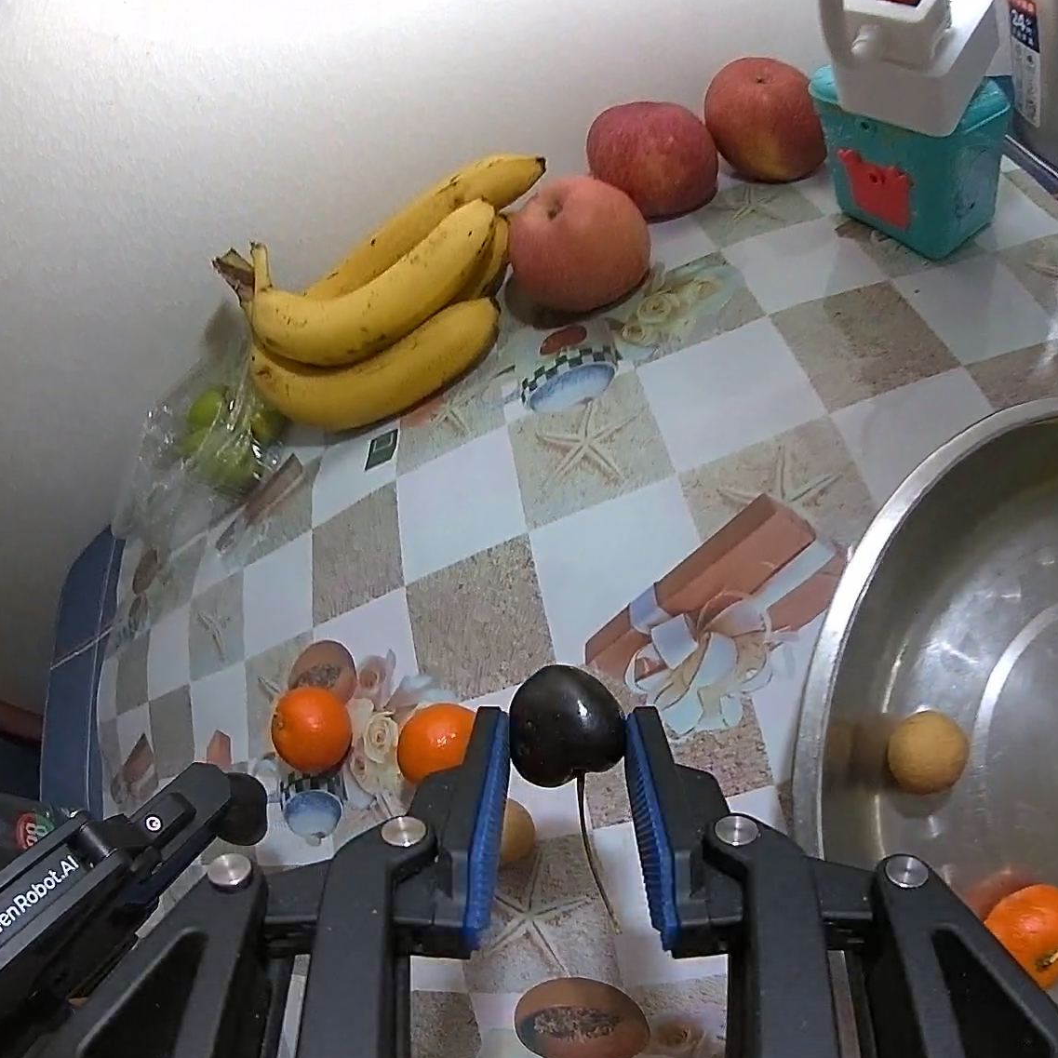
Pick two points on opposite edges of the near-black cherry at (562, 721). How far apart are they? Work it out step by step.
Real size ≈ 2.6 cm
Edges: (543, 666), (581, 776)
Size in the image = √((581 − 543)² + (776 − 666)²) = 116 px
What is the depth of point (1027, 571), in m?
0.149
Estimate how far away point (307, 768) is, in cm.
23.1
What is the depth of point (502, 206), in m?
0.269
